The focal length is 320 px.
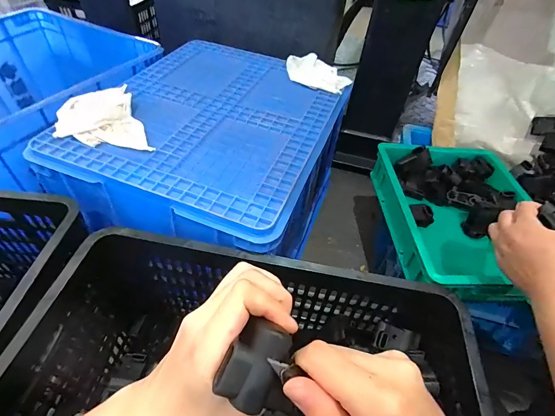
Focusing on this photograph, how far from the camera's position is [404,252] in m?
0.561

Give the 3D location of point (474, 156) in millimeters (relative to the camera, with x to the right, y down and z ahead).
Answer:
(416, -110, 677)

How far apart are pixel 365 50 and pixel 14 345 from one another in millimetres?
846

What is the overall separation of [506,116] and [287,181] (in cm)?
67.0

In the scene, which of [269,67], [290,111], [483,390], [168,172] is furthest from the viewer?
[269,67]

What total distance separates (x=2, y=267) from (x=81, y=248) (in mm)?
360

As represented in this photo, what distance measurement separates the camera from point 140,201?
507 millimetres

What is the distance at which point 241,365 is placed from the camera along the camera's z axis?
6.39 inches

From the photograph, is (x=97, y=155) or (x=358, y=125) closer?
(x=97, y=155)

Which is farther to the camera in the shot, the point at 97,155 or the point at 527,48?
the point at 527,48

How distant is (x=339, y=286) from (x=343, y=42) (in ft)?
3.574

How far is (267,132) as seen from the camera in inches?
24.25

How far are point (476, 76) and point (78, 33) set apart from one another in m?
1.084

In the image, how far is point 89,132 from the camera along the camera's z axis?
0.553 m

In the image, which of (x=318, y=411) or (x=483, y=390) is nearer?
(x=318, y=411)

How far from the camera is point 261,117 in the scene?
0.646 metres

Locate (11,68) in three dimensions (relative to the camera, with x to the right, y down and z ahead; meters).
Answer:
(-0.746, -0.391, 0.899)

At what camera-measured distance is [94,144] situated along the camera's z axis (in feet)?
1.782

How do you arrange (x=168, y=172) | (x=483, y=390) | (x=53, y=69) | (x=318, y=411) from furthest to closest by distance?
(x=53, y=69), (x=168, y=172), (x=483, y=390), (x=318, y=411)

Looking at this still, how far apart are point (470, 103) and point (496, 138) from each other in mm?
113

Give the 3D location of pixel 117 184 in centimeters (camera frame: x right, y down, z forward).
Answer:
(-25.0, -3.7, 50.3)

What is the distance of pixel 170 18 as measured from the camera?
2.831 ft

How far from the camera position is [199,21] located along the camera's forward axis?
0.856 metres
